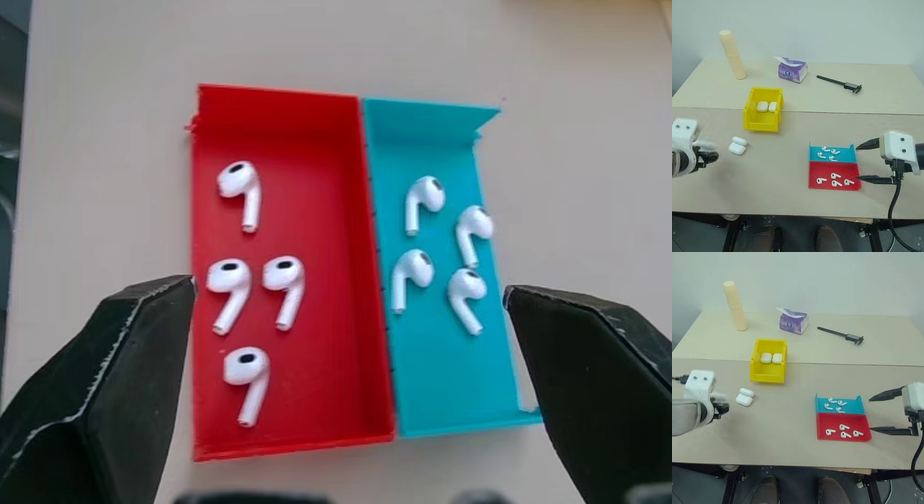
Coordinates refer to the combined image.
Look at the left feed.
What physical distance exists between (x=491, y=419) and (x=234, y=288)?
0.125 meters

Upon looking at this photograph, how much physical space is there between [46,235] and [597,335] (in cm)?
20.6

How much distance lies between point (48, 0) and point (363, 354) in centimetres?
22.4

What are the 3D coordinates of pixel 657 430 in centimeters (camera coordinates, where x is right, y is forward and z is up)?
(4.1, 6.4, -2.3)

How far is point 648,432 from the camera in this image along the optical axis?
0.065 metres

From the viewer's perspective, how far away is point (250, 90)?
0.212 meters

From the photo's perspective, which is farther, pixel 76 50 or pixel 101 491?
pixel 76 50

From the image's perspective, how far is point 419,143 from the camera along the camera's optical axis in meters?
0.263

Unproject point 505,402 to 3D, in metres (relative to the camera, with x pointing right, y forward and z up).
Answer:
(0.077, 0.228, -0.068)

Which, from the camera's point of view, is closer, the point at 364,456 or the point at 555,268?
the point at 364,456

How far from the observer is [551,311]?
0.085 metres

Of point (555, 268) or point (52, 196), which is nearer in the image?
point (52, 196)

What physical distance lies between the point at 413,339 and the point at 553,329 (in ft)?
0.478

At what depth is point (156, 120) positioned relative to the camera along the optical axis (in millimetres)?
233

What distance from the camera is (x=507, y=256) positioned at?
25.5 centimetres

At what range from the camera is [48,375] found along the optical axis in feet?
0.197

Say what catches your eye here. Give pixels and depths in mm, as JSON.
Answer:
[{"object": "trays", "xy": [289, 265], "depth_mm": 217}]

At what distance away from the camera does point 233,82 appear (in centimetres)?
25.0
